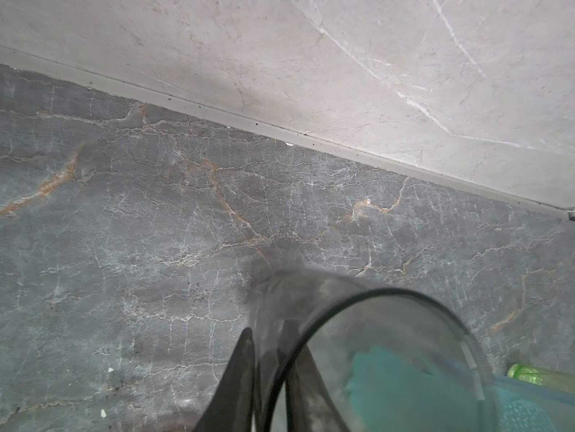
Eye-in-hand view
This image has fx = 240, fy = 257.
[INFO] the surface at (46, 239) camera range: 0.154 m.
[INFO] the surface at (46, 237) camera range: 0.154 m.
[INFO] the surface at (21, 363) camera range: 0.141 m.
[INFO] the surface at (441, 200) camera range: 0.331 m.
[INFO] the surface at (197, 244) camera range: 0.195 m.
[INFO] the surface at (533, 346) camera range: 0.355 m.
